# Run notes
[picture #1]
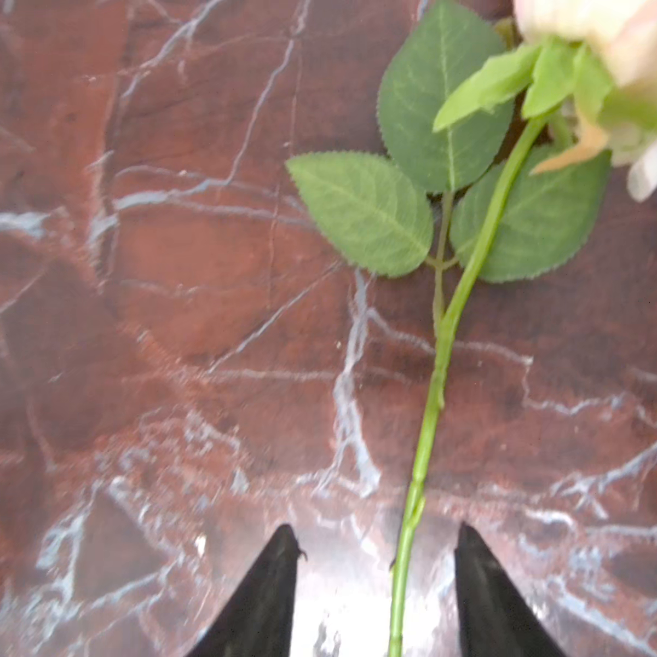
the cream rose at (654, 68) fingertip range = 0.13 m
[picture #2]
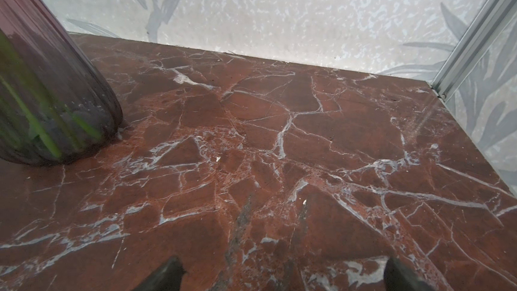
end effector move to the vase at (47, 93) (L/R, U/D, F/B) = 0.20 m to the left; 0.05 m up; 0.10 m forward
